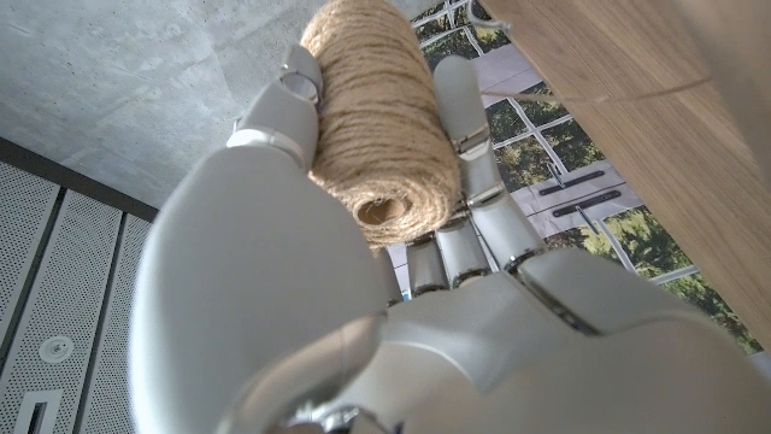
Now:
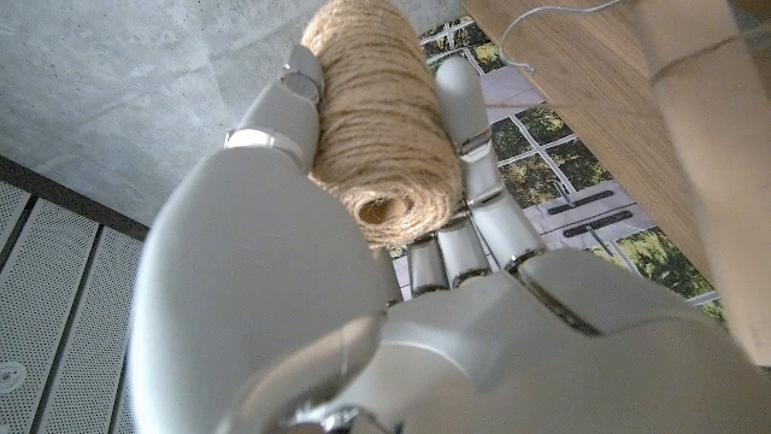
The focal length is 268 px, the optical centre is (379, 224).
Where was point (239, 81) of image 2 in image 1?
[243, 69]
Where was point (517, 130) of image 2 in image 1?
[514, 112]
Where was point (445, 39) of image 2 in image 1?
[445, 17]
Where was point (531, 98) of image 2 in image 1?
[529, 78]
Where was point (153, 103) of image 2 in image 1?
[164, 95]
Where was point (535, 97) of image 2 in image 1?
[533, 77]
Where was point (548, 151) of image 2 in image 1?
[543, 132]
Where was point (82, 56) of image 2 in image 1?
[95, 53]
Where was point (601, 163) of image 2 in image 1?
[595, 143]
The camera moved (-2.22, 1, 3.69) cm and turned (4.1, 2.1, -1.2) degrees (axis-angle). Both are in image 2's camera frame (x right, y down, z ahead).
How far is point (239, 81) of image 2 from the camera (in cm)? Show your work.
Match in image 1: (243, 69)
Lens distortion: small, but non-square pixels can throw off triangulation
Estimated depth ≈ 89.4 cm
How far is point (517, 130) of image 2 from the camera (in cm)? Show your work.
Match in image 1: (514, 112)
Lens distortion: small, but non-square pixels can throw off triangulation
Estimated depth ≈ 62.2 cm
